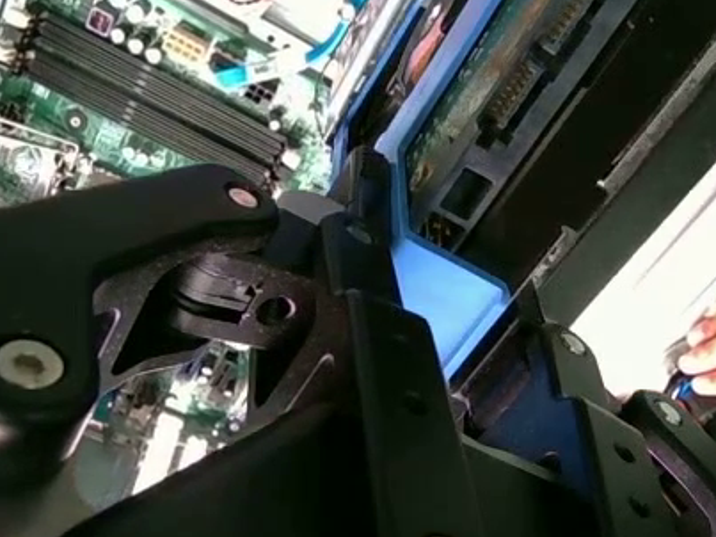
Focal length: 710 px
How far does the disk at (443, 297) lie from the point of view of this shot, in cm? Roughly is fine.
14 cm
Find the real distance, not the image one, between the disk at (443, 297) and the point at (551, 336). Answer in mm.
22 mm
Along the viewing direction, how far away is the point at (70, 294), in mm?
77 mm
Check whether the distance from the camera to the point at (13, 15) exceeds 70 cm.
No
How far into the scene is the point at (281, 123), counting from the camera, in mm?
358 mm
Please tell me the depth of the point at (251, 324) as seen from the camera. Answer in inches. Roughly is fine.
4 in
